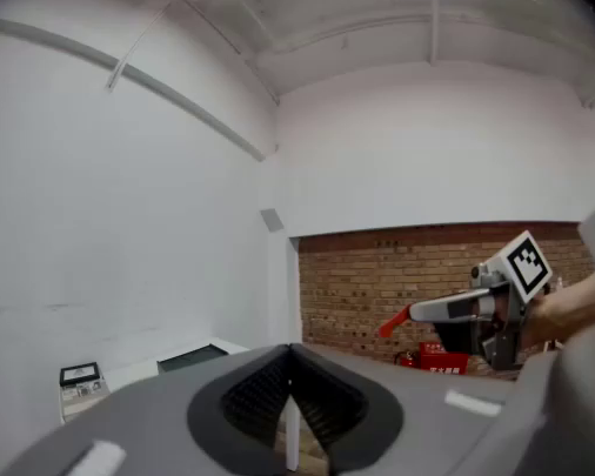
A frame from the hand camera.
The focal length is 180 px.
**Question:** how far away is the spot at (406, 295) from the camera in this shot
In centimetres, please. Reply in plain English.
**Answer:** From where the picture was taken, the spot at (406, 295) is about 122.4 cm away.

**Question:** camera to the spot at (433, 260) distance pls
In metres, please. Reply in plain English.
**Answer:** From the lens, the spot at (433, 260) is about 1.183 m away.

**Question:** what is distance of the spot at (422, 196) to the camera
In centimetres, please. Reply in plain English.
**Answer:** The range from the camera to the spot at (422, 196) is 118.3 cm.

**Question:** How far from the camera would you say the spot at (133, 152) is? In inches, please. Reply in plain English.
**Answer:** The depth of the spot at (133, 152) is 23.1 in.

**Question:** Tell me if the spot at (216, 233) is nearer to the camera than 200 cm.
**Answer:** Yes

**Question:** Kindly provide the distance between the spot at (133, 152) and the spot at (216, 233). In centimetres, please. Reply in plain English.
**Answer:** The actual distance between the spot at (133, 152) and the spot at (216, 233) is close to 62.4 cm.

